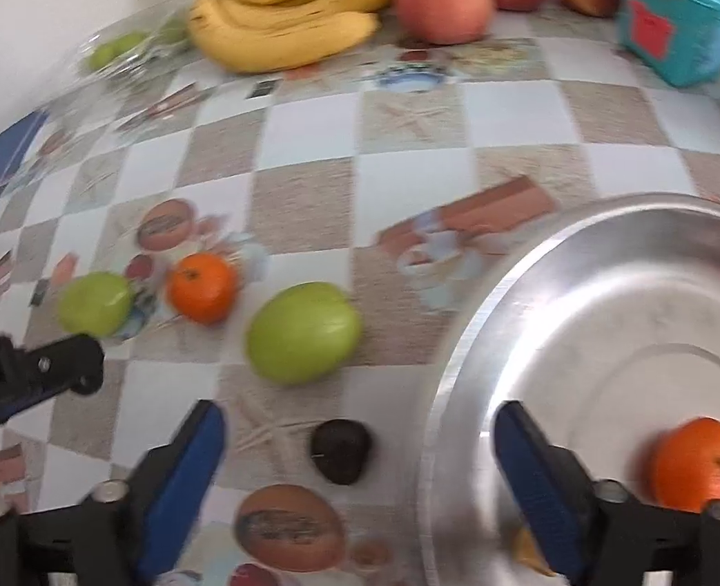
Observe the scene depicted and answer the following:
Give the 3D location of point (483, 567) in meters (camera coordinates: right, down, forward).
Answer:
(0.048, 0.106, 0.133)

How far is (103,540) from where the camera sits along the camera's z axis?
55 mm

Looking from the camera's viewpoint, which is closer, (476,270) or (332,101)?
(476,270)

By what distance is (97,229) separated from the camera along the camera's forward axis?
280 mm

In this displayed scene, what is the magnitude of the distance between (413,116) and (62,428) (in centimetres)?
29.8

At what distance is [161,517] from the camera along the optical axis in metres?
0.068

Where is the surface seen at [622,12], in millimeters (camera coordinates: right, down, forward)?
(198, -211, 221)

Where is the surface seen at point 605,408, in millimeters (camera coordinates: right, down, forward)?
(104, 49, 153)

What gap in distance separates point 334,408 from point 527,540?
0.327 feet

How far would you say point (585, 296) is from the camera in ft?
0.559

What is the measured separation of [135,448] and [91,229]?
0.601 feet

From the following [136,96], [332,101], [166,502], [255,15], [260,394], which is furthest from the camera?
[136,96]

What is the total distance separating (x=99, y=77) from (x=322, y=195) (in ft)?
0.871

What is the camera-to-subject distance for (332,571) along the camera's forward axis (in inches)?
5.92

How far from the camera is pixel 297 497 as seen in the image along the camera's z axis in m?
0.169

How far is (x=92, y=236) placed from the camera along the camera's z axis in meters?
0.278

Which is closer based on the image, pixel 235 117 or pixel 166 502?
pixel 166 502

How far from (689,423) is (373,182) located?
0.196 metres

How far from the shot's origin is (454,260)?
0.199 metres

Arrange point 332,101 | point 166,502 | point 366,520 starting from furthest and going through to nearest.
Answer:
point 332,101, point 366,520, point 166,502

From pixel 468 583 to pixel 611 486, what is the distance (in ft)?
0.285

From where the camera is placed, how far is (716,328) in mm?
150
